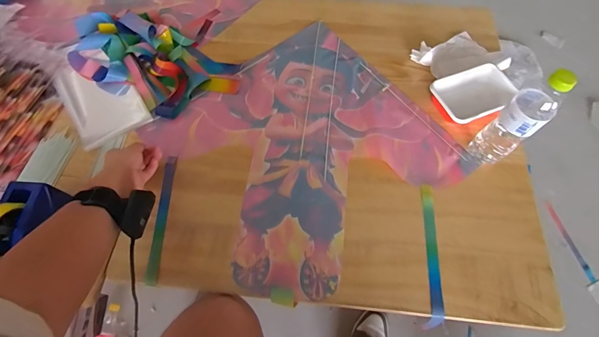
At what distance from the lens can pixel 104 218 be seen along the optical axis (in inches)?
17.57

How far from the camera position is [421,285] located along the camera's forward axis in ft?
1.774

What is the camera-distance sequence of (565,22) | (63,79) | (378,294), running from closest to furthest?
(378,294) < (63,79) < (565,22)

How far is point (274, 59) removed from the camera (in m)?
0.772

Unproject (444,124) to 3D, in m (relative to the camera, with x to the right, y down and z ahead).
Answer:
(0.311, -0.094, 0.685)

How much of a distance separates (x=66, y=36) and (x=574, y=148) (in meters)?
1.787

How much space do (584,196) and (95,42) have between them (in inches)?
65.66

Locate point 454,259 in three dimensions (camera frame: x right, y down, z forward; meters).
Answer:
(0.276, 0.162, 0.568)

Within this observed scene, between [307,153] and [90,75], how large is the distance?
21.21 inches

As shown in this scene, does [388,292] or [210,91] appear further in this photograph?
[210,91]

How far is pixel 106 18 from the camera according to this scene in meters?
0.795

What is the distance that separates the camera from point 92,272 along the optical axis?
1.329 ft

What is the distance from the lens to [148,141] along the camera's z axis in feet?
2.232

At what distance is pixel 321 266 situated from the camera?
1.848 feet

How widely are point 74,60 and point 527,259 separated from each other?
103.1 centimetres

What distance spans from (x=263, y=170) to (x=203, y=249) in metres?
0.188

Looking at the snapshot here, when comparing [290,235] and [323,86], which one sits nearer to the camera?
[290,235]

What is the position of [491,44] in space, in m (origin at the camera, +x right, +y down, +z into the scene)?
(0.469, -0.303, 0.783)

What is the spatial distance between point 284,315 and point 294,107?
680 mm

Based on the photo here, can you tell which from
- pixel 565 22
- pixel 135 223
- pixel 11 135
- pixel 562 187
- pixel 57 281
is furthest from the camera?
pixel 565 22

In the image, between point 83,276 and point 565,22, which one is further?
point 565,22

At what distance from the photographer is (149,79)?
73.1 cm

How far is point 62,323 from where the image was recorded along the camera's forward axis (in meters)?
0.361
